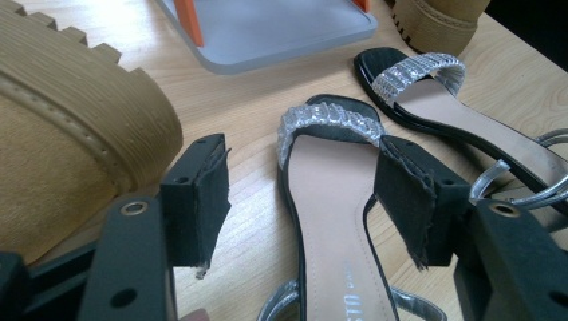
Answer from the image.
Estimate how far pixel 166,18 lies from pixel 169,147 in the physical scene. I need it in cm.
Roughly 20.1 cm.

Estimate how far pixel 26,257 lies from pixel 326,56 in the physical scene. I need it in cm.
Roughly 30.2 cm.

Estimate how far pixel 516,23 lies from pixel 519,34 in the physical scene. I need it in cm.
Roughly 2.0 cm.

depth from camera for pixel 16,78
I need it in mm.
Depth: 120 mm.

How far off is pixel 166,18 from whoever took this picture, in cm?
Looks like 29.7 cm.

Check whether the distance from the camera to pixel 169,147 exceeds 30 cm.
no

